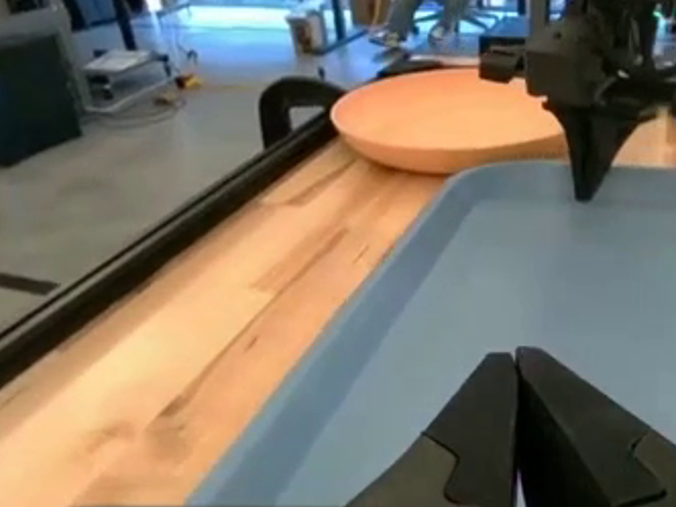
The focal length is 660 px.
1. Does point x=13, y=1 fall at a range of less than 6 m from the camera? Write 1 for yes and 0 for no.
1
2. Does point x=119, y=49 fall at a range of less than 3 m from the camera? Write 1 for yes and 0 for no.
0
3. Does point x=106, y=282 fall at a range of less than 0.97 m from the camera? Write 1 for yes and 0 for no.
1
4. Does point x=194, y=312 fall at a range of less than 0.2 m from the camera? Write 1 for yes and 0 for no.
0
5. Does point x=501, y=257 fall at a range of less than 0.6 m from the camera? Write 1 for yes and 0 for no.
1
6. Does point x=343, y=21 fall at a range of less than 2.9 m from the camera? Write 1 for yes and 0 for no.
0
